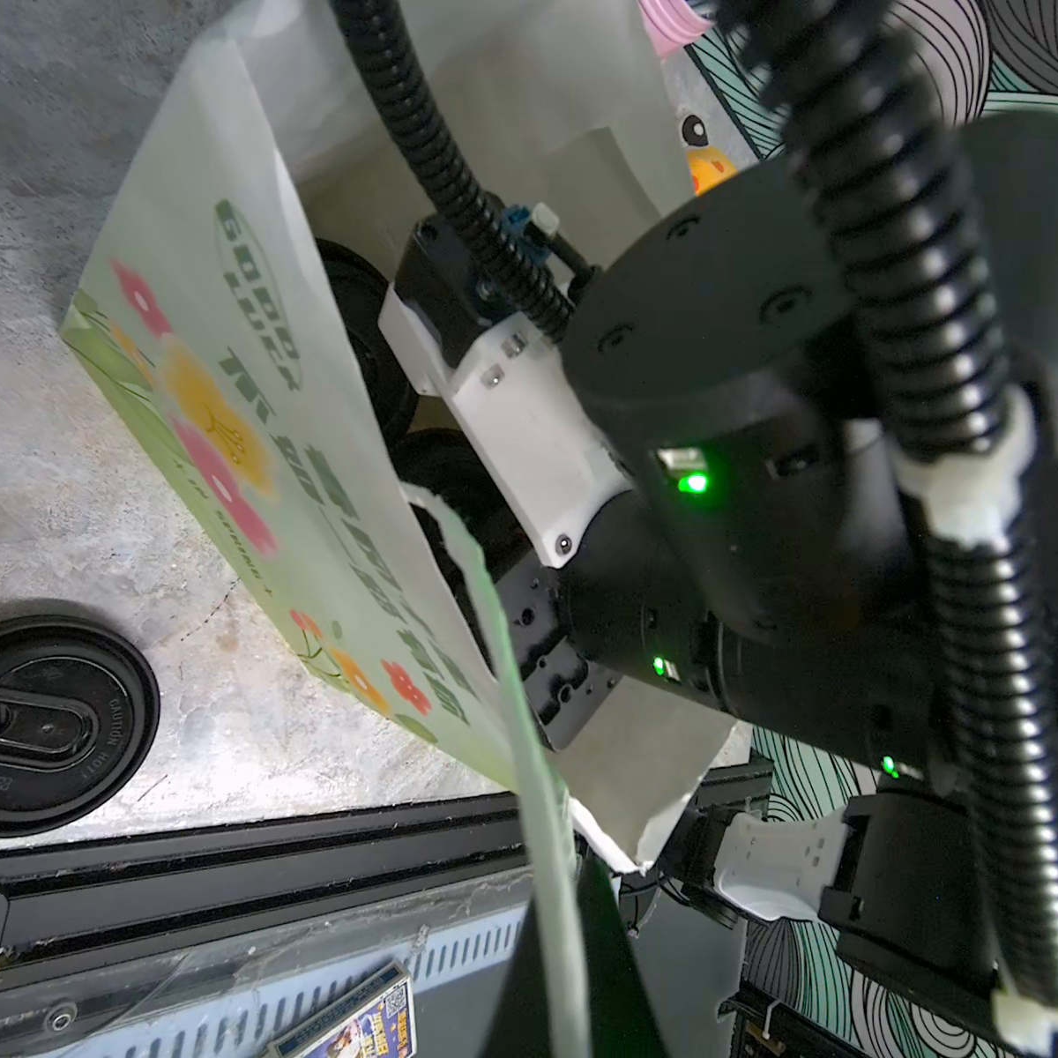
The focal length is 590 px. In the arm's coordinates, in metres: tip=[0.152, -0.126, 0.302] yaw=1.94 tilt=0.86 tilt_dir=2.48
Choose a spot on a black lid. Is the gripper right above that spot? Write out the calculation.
Black lid: pixel (26, 725)
Where the gripper would land: (141, 626)
Error right in the image ≈ -0.047 m
Error up in the image ≈ -0.029 m
Image right, in the arm's axes = (cos(yaw), sin(yaw)) = (cos(1.94), sin(1.94)) = (-0.361, 0.933)
Image up, in the arm's axes = (-sin(yaw), cos(yaw)) = (-0.933, -0.361)
Move = error right × image right + error up × image up = -0.047 × (-0.361, 0.933) + (-0.029) × (-0.933, -0.361) = (0.044, -0.033) m
New position = tip + move = (0.152, -0.126) + (0.044, -0.033) = (0.196, -0.159) m
Distance to move = √(0.044² + (-0.033)²) = 0.055 m
Lined up (within 0.02 m)? 0.055 ≥ 0.02, so no
